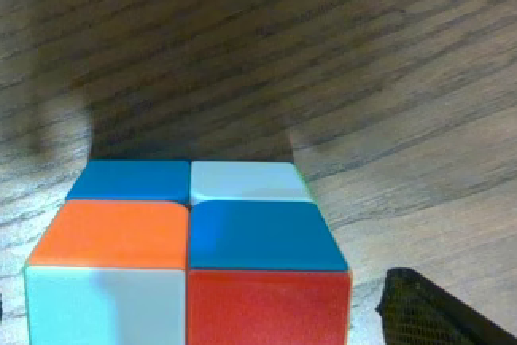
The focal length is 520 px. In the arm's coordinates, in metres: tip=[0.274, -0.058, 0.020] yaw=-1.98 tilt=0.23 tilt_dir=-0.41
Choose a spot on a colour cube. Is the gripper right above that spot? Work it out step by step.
Colour cube: pixel (188, 301)
Where the gripper would land: (185, 304)
Gap right in the image ≈ 0.000 m
Gap up in the image ≈ 0.012 m
Image right, in the arm's axes = (cos(yaw), sin(yaw)) = (cos(-1.98), sin(-1.98)) = (-0.398, -0.917)
Image up, in the arm's axes = (-sin(yaw), cos(yaw)) = (0.917, -0.398)
Move = gap right × image right + gap up × image up = 0.000 × (-0.398, -0.917) + 0.012 × (0.917, -0.398) = (0.011, -0.005) m
New position = tip + move = (0.274, -0.058) + (0.011, -0.005) = (0.285, -0.063) m
Length of the move = √(0.011² + (-0.005)²) = 0.012 m
Lined up (within 0.02 m)? 0.012 < 0.02, so yes
